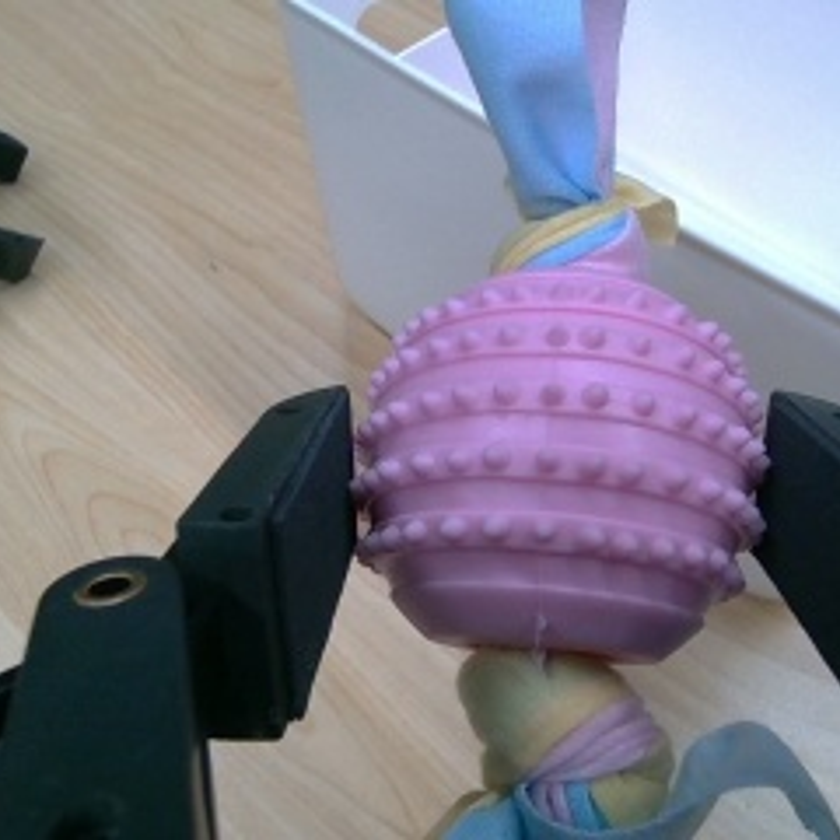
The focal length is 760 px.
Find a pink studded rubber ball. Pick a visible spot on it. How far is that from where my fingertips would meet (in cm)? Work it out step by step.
Where the fingertips would meet: at (556, 464), depth ~ 11.2 cm
Pink studded rubber ball: at (561, 449), depth ~ 8.0 cm
Forward = object depth - fingertip depth = 8.0 - 11.2 = -3.2 cm
Right of the fingertips ~ -0.2 cm
Down from the fingertips ~ -0.3 cm
Distance = sqrt(forward**2 + right**2 + down**2) = sqrt((-3.2)**2 + (-0.2)**2 + (-0.3)**2) = 3.2 cm
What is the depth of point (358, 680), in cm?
25.6
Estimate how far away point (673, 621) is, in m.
0.085
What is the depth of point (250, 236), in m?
0.369
